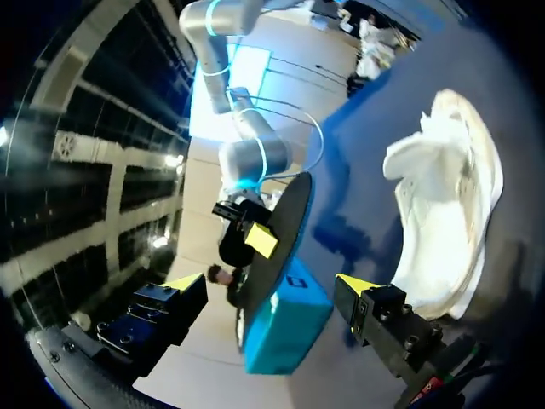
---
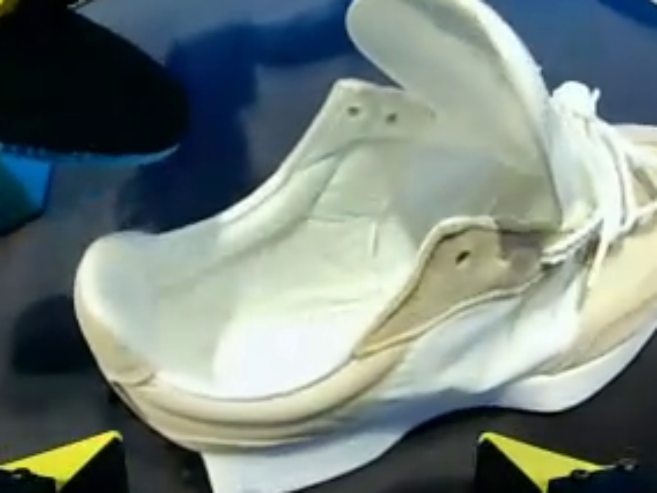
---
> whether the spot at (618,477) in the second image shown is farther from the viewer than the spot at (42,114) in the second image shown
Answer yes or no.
no
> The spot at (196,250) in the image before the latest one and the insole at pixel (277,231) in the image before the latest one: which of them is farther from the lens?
spot at (196,250) in the image before the latest one
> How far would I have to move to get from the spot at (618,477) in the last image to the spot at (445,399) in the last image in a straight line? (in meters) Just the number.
0.10
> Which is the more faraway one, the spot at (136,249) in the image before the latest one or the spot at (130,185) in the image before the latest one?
spot at (136,249) in the image before the latest one
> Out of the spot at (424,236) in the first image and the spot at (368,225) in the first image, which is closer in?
spot at (424,236) in the first image
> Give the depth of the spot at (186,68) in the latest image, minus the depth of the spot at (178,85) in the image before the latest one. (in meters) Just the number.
-3.65
